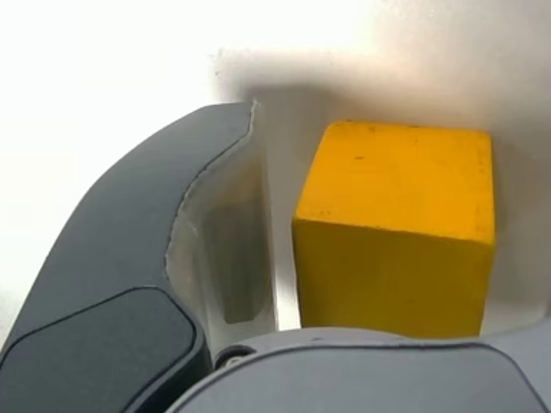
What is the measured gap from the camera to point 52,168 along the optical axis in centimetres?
19.0

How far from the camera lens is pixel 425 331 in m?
0.123

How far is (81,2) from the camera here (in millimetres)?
145

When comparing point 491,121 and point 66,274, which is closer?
point 66,274

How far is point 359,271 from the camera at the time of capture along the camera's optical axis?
118 mm

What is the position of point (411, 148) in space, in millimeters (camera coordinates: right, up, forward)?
(32, 14, 132)

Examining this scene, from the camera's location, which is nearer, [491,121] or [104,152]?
[491,121]

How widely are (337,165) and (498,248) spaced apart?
0.060m

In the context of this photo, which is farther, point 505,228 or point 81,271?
point 505,228

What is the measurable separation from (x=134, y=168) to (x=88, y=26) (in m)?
0.075

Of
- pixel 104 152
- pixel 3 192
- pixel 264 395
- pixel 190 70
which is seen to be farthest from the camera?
pixel 3 192

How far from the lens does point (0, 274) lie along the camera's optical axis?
24.3cm

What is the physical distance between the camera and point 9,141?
0.188 metres

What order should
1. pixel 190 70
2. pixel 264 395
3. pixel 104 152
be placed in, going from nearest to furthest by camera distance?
pixel 264 395
pixel 190 70
pixel 104 152

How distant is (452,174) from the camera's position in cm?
12.4

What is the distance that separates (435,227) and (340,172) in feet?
0.083

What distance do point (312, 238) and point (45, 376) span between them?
6.2cm

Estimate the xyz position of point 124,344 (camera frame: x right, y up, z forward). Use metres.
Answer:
(-0.018, -0.017, 0.069)

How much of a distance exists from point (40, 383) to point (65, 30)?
0.116 m

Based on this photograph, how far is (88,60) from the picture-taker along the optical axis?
157mm

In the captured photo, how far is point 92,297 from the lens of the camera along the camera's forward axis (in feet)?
0.246

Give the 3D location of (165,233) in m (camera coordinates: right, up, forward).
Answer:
(-0.016, -0.004, 0.083)
